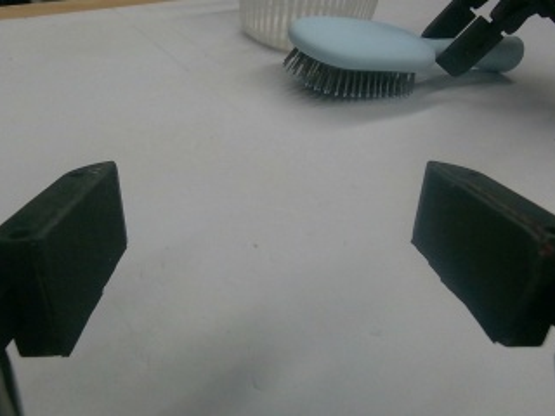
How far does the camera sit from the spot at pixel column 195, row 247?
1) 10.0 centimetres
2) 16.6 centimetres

2)

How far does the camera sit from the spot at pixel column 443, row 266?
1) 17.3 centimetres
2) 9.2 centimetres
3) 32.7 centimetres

2)

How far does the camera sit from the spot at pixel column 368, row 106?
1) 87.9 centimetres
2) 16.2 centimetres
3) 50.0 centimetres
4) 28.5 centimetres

4)

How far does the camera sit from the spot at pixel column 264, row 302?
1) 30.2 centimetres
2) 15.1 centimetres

2)

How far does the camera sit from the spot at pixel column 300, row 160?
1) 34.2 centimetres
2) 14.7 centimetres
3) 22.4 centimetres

3)

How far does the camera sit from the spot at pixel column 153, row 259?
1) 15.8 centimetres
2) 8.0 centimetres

1)

